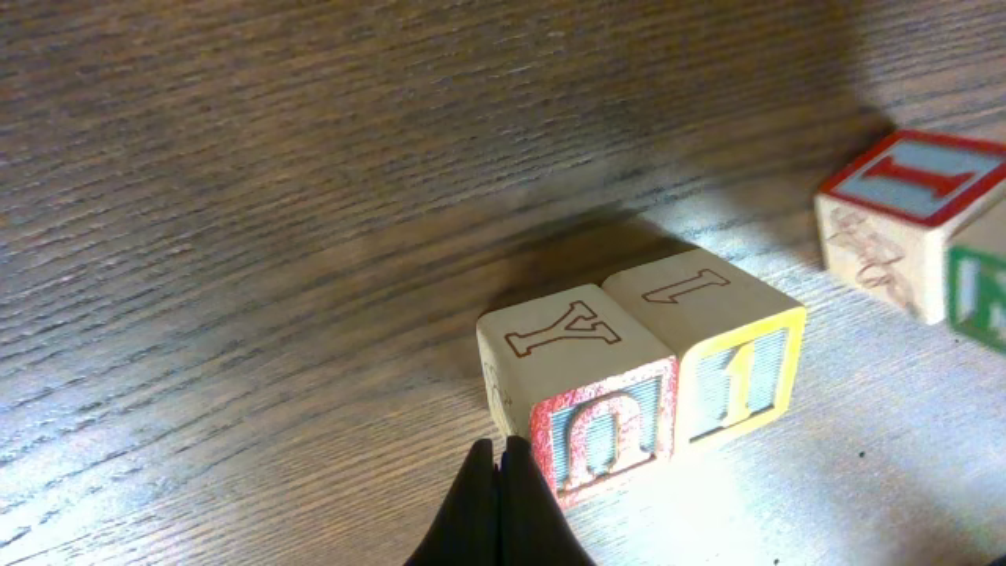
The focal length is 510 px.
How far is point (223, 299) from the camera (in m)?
0.091
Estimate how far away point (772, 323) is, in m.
0.104
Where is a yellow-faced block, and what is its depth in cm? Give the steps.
Location: (725, 319)
Opposite edges: (684, 253), (761, 426)
Span in pixels = sqrt((761 - 684)**2 + (426 - 253)**2) = 189 px
Real span ~ 4.2 cm
Depth = focal length * real span / span in pixels = 510 * 4.2 / 189 = 11.3 cm
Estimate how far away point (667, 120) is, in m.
0.106
